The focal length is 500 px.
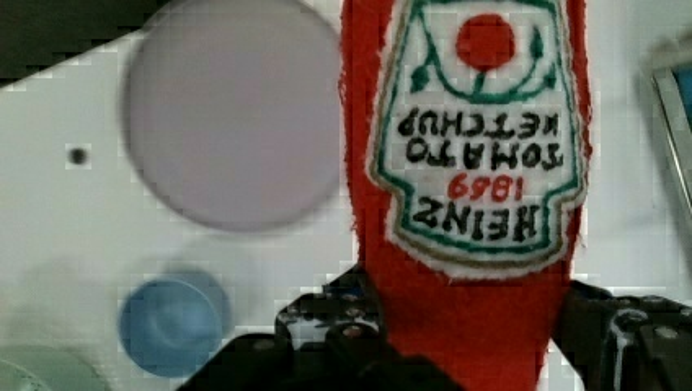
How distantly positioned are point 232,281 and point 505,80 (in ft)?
1.324

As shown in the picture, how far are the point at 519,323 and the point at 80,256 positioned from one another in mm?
451

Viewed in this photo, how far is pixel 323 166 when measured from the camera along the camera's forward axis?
0.489 metres

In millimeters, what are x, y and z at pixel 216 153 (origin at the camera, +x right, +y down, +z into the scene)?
(-133, -35, 486)

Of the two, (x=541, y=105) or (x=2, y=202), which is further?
(x=2, y=202)

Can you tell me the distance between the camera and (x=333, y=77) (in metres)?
0.479

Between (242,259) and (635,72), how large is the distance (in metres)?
0.421

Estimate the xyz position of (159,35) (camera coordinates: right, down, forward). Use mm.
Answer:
(-185, -148, 480)

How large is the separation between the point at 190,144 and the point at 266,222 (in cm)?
10.5

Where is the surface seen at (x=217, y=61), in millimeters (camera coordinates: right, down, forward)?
(-131, -124, 486)

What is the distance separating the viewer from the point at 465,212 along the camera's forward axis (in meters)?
0.137

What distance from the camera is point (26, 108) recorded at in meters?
0.477

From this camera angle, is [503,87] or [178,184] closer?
[503,87]

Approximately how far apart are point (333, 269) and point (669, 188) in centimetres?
33.8

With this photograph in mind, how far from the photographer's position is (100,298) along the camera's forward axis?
47.7cm

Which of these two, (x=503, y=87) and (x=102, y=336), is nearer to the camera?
(x=503, y=87)

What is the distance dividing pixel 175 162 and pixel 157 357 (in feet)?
0.606

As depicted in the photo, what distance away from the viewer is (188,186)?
0.484 metres

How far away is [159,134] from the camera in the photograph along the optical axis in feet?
1.590

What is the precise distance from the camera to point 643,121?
49.1cm

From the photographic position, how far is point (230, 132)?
487mm
